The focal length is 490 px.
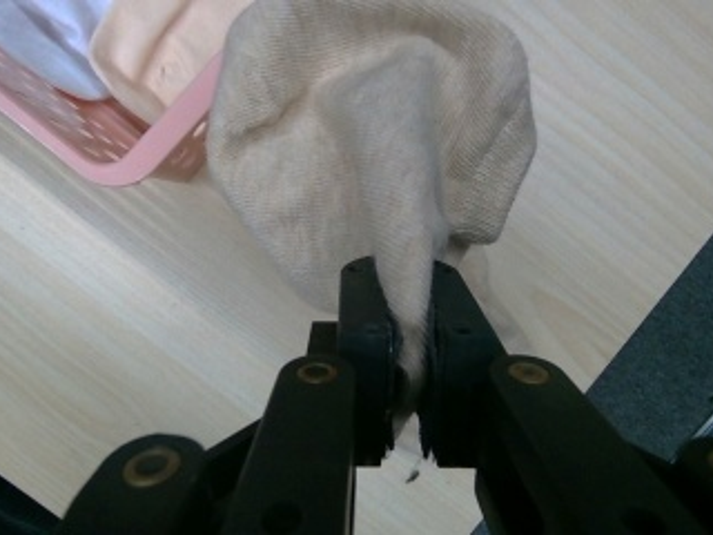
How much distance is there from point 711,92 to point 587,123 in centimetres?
6.8

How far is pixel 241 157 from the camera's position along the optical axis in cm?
11.8

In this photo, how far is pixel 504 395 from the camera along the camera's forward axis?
2.61 inches

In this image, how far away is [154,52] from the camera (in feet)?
0.75

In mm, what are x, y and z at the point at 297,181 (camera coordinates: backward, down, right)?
(-121, -21, -15)

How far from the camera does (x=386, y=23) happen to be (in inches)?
3.94

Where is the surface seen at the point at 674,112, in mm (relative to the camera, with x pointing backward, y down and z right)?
(-253, -81, 167)

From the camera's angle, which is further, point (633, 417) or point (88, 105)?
point (633, 417)

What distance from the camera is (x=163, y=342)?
254 millimetres

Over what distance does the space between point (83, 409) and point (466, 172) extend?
0.796ft

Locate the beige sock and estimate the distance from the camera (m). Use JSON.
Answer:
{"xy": [373, 143], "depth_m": 0.095}

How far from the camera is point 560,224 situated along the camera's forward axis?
25.5 cm

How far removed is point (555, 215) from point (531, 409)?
0.700 feet

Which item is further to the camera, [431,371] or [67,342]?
[67,342]

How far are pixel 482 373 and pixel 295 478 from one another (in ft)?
0.12

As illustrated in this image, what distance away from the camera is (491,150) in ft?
0.36

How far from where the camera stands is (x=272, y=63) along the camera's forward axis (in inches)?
4.03

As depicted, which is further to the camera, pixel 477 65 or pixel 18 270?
pixel 18 270
